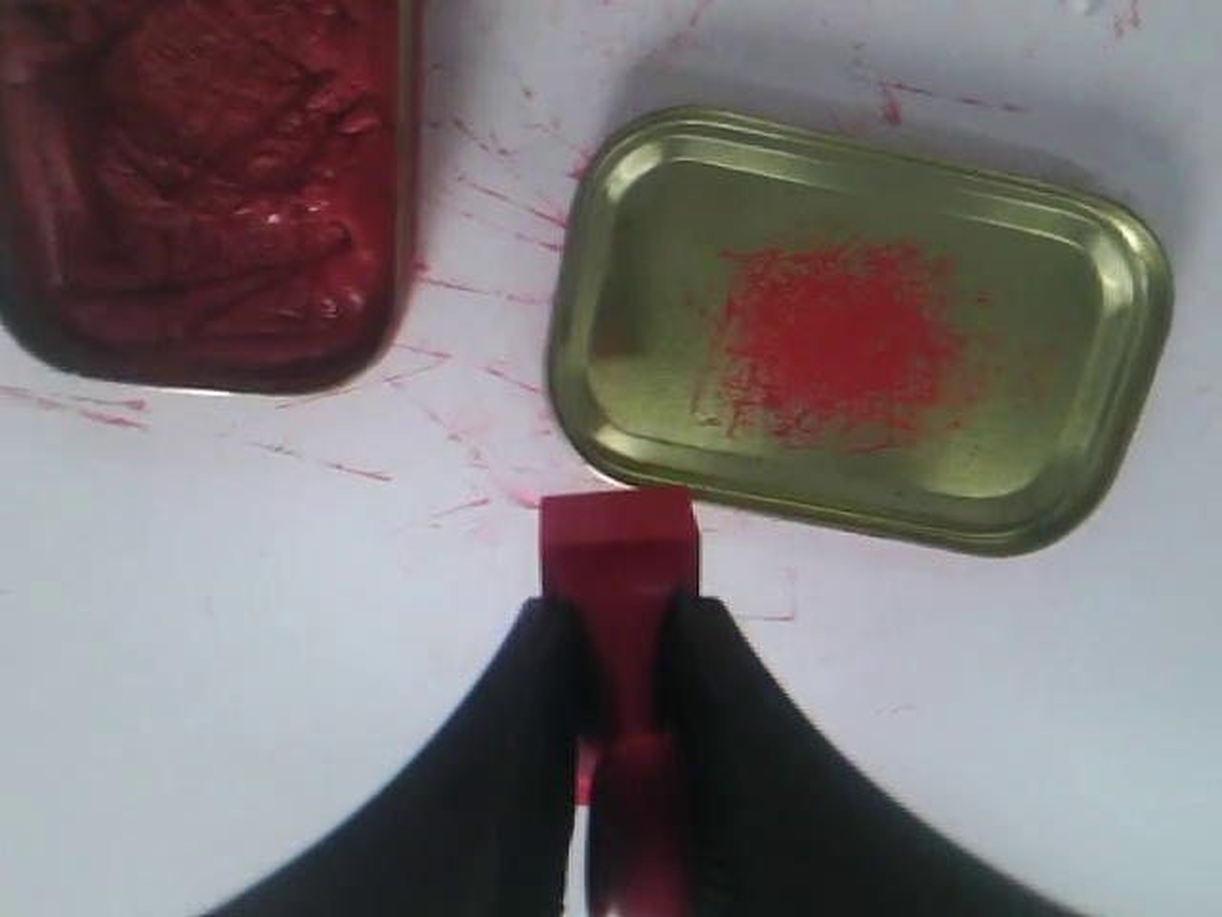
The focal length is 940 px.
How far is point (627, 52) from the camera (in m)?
0.201
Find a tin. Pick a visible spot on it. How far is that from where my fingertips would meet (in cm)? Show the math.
Where the fingertips would meet: at (621, 666), depth ≈ 12.0 cm
Tin: at (837, 333), depth ≈ 21.9 cm
Forward = object depth − fingertip depth = 21.9 − 12.0 = 9.9 cm
Right of the fingertips ≈ 5.2 cm
Down from the fingertips ≈ -5.1 cm
Straight-line distance = √(forward² + right² + down²) = √(9.9² + 5.2² + (-5.1)²) = 12.3 cm
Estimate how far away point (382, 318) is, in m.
0.197
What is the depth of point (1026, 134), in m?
0.209
